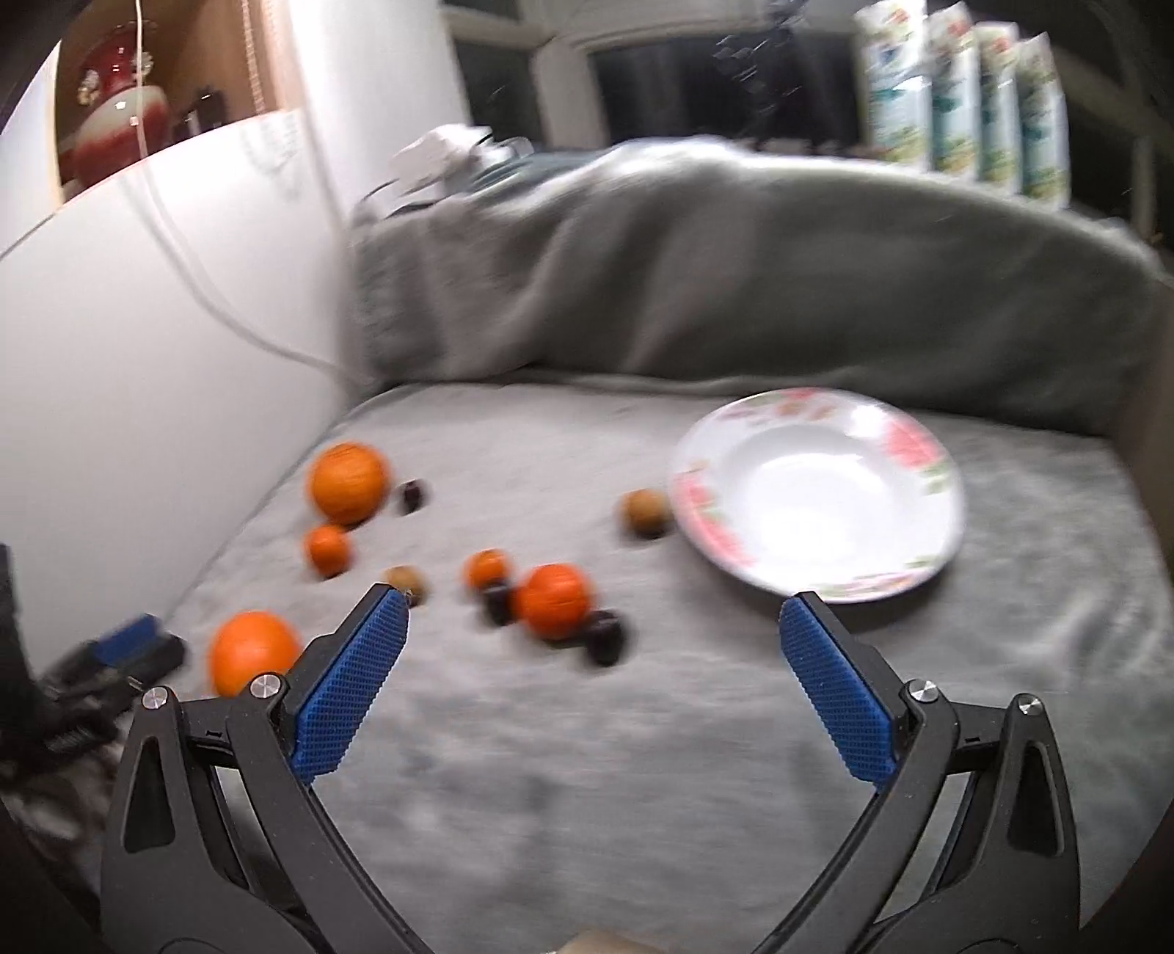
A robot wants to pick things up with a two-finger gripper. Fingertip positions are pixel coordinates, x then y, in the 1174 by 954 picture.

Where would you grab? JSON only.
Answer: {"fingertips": [[397, 515], [432, 480]]}

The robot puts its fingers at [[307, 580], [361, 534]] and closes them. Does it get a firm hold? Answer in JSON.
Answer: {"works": true}

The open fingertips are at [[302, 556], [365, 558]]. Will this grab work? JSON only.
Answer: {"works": true}

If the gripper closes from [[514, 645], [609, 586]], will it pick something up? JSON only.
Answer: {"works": true}

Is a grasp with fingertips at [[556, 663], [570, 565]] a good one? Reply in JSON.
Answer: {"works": true}

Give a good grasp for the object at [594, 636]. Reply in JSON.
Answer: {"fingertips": [[525, 658], [614, 592]]}

